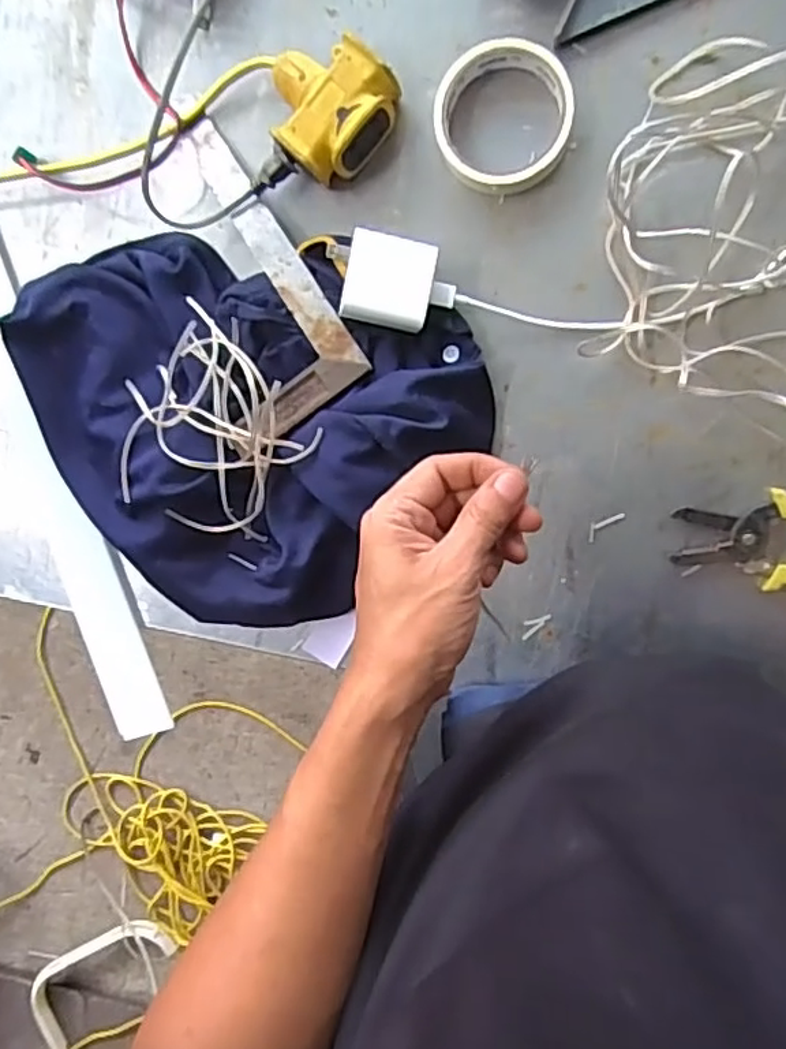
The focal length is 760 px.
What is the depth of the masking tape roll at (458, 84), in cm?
51.4
